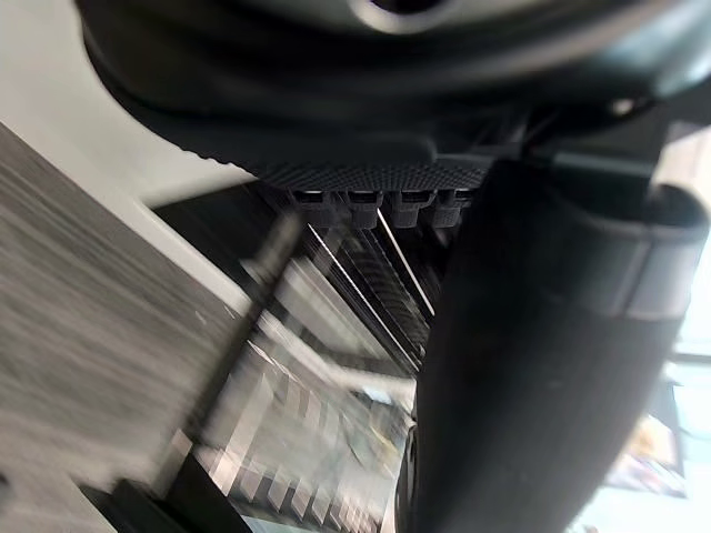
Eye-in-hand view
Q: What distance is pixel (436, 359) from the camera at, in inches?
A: 2.6
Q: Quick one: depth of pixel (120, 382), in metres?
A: 0.656
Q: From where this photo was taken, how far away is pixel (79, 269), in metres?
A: 0.591
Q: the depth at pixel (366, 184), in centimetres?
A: 7.1
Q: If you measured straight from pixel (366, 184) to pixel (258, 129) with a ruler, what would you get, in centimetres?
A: 2.4
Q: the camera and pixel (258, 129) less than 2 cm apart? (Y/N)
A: N
